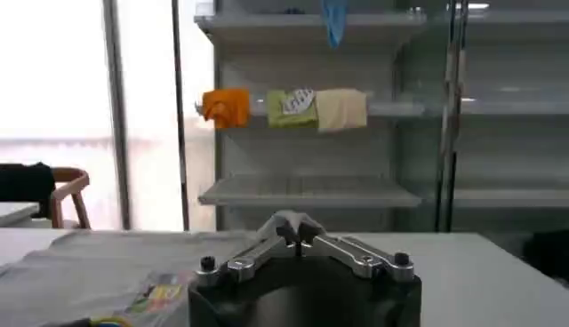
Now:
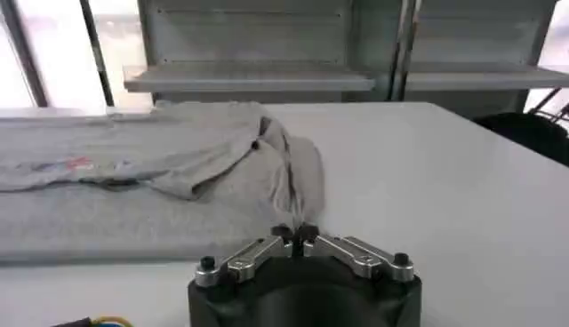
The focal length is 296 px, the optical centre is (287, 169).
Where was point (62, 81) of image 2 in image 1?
[144, 187]
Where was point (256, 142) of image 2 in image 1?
hidden
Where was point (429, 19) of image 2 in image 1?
[469, 138]
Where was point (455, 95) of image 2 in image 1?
[508, 208]
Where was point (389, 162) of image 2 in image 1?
[441, 308]
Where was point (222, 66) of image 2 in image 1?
[279, 180]
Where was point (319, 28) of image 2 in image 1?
[365, 148]
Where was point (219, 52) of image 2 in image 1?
[276, 168]
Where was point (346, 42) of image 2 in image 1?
[391, 159]
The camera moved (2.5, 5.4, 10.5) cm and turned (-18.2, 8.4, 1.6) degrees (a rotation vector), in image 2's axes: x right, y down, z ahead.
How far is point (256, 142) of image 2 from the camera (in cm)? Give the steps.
Same point in image 1: hidden, so can't triangulate
Depth ~ 37.7 cm
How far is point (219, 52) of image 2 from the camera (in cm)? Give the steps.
Same point in image 1: (276, 168)
Lens distortion: small
Without the rotation = (276, 168) rotated by (18.2, -8.4, -1.6) degrees = (228, 71)
Shift in y = 71 - 52 = 19 px
Pixels from centre = 71 - 169 = -98 px
Depth = (focal length * move down - pixels from centre * move ahead) / shift = (296 * 5.4 - (-98) * 10.5) / 19 = (1598.4 - (-1029)) / 19 = 2627.4 / 19 = 138.3 cm
